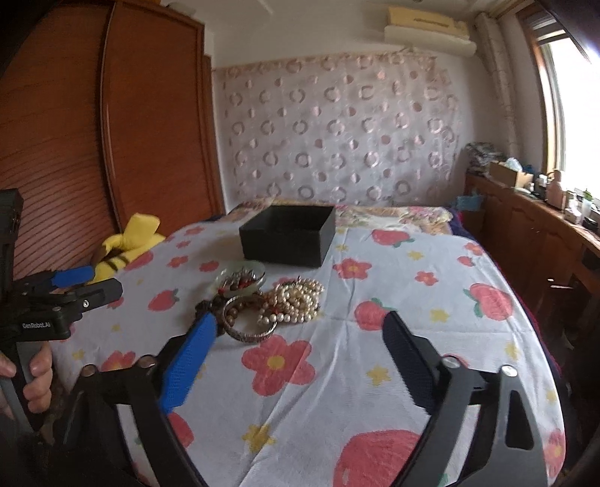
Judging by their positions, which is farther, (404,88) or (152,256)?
(404,88)

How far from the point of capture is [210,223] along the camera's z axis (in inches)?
21.80

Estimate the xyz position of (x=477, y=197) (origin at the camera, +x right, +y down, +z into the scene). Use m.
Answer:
(1.427, -0.441, 1.407)

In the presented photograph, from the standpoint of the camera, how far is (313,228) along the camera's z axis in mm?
427

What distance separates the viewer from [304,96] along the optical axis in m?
1.774

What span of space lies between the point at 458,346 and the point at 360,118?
2.080 metres

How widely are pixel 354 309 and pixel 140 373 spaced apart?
0.228m

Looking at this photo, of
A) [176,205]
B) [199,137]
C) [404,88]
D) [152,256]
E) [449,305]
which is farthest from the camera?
[404,88]

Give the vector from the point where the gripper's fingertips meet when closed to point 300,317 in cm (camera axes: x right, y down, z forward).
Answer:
(0.1, 3.2, 10.7)

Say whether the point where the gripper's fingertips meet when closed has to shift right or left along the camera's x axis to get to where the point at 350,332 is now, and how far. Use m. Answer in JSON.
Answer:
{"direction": "right", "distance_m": 0.051}

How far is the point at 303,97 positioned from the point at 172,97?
1298 millimetres

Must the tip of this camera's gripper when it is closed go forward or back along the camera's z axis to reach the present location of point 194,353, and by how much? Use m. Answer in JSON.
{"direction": "back", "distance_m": 0.047}

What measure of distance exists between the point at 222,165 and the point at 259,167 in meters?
0.433

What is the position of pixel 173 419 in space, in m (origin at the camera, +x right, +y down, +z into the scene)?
(-0.104, 0.139, 0.133)

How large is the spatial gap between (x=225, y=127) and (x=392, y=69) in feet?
5.739

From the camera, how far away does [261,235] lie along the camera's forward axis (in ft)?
1.096

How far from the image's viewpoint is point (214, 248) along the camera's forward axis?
41.9cm

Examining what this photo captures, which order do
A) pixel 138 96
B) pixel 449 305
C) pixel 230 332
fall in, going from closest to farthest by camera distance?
pixel 230 332
pixel 449 305
pixel 138 96

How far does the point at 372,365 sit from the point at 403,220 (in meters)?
1.192

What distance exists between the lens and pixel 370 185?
2032 millimetres

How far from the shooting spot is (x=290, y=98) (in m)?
1.807

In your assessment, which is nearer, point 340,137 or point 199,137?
point 199,137

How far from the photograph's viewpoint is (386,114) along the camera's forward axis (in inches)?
65.90

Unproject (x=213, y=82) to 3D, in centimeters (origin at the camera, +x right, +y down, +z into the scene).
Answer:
(-91.0, -180.1, 183.7)

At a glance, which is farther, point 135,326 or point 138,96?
point 138,96

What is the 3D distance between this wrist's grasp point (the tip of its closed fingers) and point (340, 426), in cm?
9.7

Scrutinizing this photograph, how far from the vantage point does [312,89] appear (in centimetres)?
172.2
